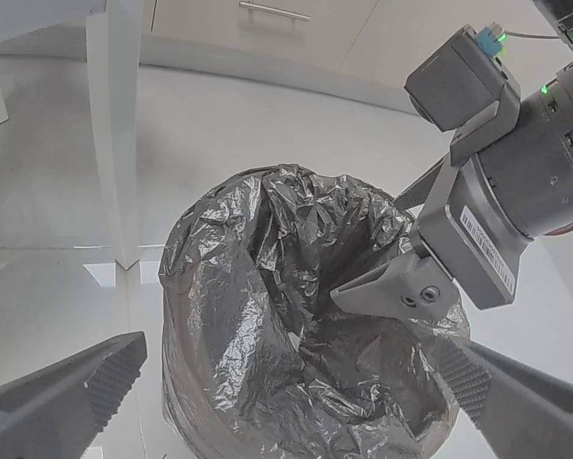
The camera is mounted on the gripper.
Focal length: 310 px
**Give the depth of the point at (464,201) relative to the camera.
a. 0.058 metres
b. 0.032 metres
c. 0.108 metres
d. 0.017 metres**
c

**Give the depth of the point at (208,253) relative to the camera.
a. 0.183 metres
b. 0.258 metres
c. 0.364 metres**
a

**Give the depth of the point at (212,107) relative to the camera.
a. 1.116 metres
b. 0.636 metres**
b

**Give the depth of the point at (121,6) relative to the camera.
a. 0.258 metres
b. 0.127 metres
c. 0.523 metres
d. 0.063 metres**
b

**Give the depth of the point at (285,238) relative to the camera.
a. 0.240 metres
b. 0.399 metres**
a

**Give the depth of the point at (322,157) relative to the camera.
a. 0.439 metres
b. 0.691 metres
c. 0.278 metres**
b

